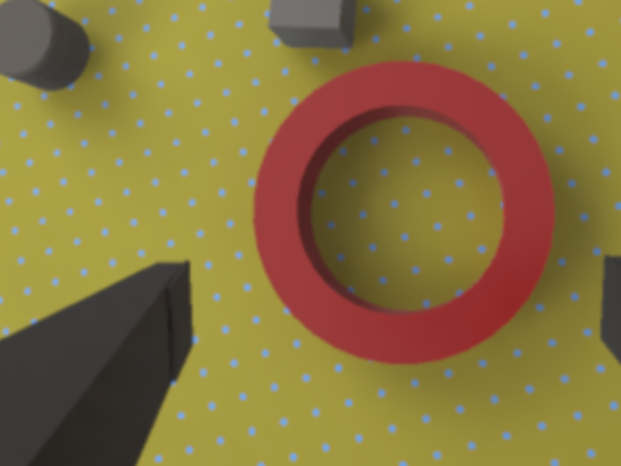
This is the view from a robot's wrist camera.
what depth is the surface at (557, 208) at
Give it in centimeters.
~27.4 cm
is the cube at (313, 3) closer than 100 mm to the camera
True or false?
false
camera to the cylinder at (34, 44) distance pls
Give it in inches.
~11.6 in
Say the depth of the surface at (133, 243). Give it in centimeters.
~31.3 cm
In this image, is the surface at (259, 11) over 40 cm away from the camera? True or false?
false
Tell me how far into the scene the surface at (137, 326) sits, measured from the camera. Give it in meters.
~0.111 m
